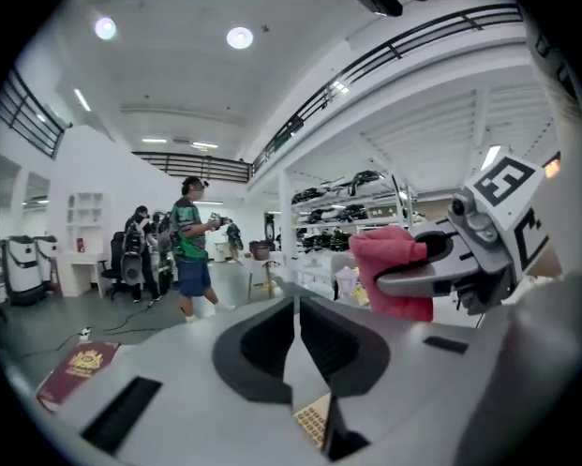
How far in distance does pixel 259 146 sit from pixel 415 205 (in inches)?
246.73

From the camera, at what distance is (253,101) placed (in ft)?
11.169

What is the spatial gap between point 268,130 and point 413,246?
5.501m

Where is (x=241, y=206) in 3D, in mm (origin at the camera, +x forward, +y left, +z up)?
(5111, 1863, 978)

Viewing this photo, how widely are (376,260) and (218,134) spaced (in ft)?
21.240

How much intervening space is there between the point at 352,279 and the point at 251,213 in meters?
5.270

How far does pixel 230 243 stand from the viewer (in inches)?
185.77

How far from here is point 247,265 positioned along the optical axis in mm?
1882

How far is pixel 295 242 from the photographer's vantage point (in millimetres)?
2902

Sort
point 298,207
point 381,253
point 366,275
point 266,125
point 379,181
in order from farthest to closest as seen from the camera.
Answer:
point 266,125
point 298,207
point 379,181
point 366,275
point 381,253

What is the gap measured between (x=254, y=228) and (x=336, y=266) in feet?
14.379

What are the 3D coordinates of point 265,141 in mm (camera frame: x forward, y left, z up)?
(4503, 924, 3293)

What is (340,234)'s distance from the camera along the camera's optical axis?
7.143ft

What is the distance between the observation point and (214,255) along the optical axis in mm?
4609

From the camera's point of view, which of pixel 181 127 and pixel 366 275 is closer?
pixel 366 275

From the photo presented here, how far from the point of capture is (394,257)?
11.2 cm

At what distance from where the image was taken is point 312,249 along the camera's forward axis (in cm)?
247.1

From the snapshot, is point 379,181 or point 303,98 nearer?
point 379,181

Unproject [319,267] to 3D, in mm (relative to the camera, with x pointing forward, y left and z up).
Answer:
(2581, -522, -650)

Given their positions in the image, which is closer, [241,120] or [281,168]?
[281,168]

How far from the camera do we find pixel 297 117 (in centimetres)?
262.6

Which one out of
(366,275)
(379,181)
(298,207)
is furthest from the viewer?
(298,207)

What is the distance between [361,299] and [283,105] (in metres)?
5.036
